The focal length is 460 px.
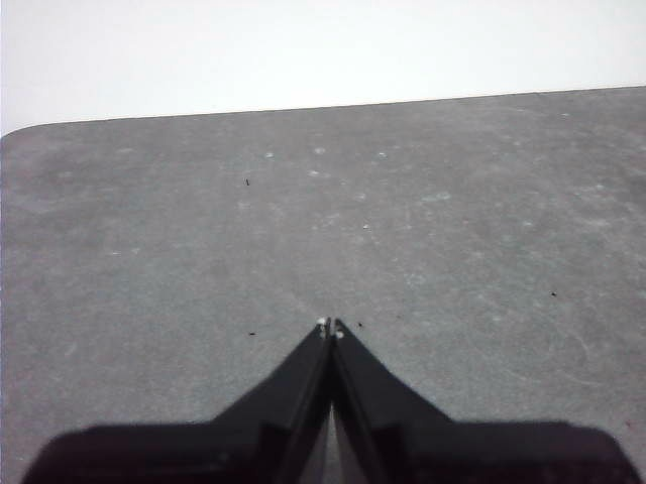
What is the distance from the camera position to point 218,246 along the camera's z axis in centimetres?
39.8

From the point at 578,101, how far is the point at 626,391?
632mm

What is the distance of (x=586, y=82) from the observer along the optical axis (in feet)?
2.661

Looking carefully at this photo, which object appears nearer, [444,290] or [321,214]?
[444,290]

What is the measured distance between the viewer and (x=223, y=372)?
0.278 m

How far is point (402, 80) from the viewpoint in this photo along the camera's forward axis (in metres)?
0.761

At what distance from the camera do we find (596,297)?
0.332 meters

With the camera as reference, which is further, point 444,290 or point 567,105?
point 567,105

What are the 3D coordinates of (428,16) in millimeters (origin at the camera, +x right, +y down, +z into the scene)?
(152, -352, 717)

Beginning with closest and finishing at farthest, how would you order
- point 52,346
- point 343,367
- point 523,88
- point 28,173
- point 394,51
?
point 343,367, point 52,346, point 28,173, point 394,51, point 523,88

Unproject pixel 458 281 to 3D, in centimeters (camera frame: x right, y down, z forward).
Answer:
(9.7, 3.0, 35.0)

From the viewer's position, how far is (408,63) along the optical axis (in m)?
0.749

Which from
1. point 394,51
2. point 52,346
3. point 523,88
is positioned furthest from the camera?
point 523,88

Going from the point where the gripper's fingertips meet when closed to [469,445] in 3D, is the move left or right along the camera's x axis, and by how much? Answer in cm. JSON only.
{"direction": "right", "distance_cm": 1.6}

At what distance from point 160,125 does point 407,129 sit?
367 mm

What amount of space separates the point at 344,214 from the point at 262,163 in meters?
0.162

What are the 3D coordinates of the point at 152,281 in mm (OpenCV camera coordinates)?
(-138, 30, 356)

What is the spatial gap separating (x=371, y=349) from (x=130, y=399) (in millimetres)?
145

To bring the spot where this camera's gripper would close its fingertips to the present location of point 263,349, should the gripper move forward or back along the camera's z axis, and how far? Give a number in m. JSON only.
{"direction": "forward", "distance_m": 0.161}

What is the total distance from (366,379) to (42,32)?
30.43 inches

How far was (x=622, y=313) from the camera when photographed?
31.7cm

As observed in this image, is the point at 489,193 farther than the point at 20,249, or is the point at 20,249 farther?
the point at 489,193

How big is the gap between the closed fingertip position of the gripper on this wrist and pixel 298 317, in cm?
18.9

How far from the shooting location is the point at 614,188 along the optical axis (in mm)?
487

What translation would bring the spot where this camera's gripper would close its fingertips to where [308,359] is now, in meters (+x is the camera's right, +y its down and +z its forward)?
(-0.005, 0.000, -0.029)

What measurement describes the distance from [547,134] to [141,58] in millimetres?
594

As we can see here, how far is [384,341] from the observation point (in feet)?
0.975
